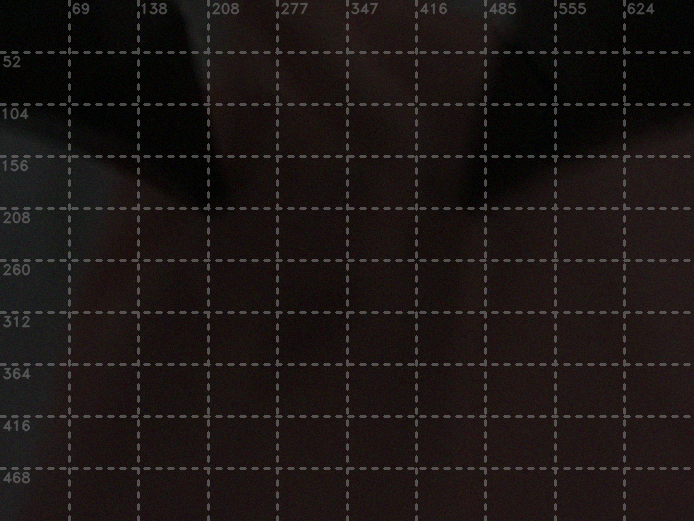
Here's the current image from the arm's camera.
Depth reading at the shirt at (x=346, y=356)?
about 0.135 metres
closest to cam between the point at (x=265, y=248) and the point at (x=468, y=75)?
the point at (x=265, y=248)
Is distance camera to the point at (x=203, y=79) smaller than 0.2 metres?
yes
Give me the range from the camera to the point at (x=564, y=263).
about 0.153 metres
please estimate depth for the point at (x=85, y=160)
about 0.151 metres
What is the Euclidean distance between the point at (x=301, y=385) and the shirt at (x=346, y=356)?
about 0.017 metres
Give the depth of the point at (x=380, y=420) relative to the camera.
about 0.132 metres
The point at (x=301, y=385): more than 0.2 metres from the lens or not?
no
